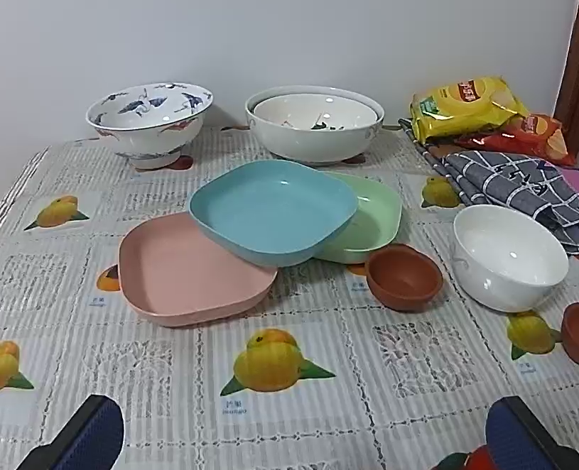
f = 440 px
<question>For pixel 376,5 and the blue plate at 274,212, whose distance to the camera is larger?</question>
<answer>Pixel 376,5.</answer>
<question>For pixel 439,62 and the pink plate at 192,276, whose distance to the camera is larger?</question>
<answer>Pixel 439,62.</answer>
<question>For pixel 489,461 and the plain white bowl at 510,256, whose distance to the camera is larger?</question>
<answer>The plain white bowl at 510,256.</answer>
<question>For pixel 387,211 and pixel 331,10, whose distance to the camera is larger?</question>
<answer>Pixel 331,10.</answer>
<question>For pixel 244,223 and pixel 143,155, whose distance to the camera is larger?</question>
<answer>Pixel 143,155.</answer>
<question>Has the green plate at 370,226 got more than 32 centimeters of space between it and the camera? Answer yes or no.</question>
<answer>Yes.</answer>
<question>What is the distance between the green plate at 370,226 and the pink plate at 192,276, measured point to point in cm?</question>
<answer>20.0 centimeters.</answer>
